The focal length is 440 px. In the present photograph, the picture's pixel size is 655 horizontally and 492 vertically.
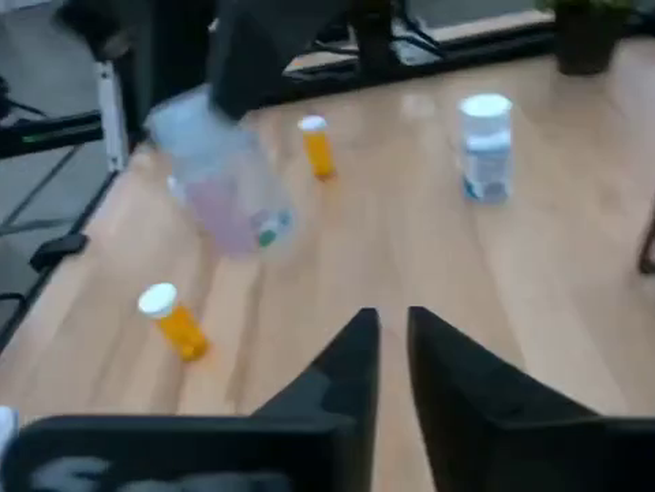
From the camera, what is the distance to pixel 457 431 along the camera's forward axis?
0.072 meters

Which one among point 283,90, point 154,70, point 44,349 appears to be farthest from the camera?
point 283,90

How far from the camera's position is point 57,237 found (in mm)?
499

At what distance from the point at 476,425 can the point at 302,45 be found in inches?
5.71

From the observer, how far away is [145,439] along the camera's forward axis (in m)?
0.035

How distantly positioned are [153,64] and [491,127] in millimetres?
268

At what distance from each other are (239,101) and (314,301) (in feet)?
0.733

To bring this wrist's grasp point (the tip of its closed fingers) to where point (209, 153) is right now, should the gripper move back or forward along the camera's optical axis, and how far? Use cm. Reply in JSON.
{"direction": "forward", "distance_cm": 3.8}

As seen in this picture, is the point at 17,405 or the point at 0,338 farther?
the point at 0,338

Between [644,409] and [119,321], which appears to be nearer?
[644,409]

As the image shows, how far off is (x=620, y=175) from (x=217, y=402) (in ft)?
1.253

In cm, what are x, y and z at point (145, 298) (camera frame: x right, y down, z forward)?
(-12.3, 3.6, 30.5)

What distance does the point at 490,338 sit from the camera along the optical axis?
291 millimetres

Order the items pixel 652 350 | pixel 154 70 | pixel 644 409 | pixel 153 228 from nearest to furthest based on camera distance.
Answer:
1. pixel 154 70
2. pixel 644 409
3. pixel 652 350
4. pixel 153 228

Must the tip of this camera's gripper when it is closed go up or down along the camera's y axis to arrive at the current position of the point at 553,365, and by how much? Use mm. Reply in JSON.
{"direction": "down", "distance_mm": 55}

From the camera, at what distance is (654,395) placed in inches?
9.42

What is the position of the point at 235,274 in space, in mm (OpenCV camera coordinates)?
(-81, 25, 397)

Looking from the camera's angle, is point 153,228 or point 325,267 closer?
point 325,267

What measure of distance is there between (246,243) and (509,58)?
57.3 centimetres

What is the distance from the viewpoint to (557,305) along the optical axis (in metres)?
0.297

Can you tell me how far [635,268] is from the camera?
30.4cm

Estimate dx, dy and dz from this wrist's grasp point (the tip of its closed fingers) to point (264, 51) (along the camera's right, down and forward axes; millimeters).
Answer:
(-37, -85, 43)

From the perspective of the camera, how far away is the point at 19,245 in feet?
6.959

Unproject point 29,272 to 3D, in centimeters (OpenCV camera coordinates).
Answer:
(-31.2, 2.8, 47.4)

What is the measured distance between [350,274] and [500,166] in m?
0.155

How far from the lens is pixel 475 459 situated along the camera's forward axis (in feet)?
0.212

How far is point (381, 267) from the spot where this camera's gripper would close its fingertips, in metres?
0.256
